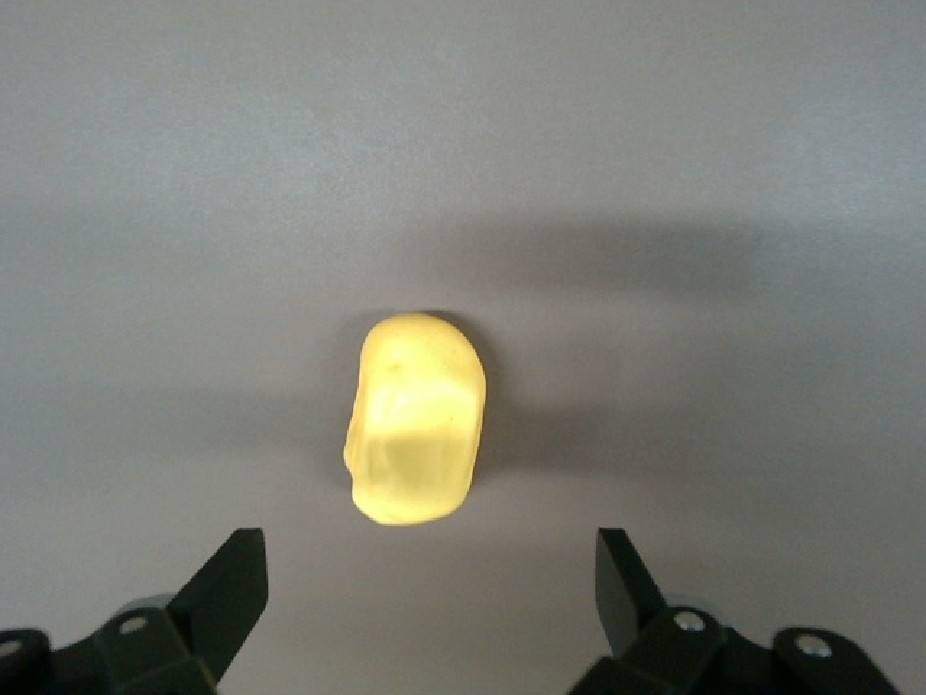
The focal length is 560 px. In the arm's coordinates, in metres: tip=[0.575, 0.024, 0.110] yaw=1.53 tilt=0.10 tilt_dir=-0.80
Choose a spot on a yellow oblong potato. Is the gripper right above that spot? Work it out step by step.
Yellow oblong potato: pixel (415, 420)
Spot straight below the gripper: (451, 485)
Offset right in the picture ≈ -0.012 m
Offset up in the picture ≈ 0.029 m
Picture right, in the arm's axes = (cos(yaw), sin(yaw)) = (cos(1.53), sin(1.53)) = (0.041, 0.999)
Picture up, in the arm's axes = (-sin(yaw), cos(yaw)) = (-0.999, 0.041)
Move = offset right × picture right + offset up × picture up = -0.012 × (0.041, 0.999) + 0.029 × (-0.999, 0.041) = (-0.029, -0.011) m
Target = tip + move = (0.575, 0.024) + (-0.029, -0.011) = (0.546, 0.013) m
Length of the move = √((-0.029)² + (-0.011)²) = 0.031 m
Lined up (within 0.02 m)? 0.031 ≥ 0.02, so no
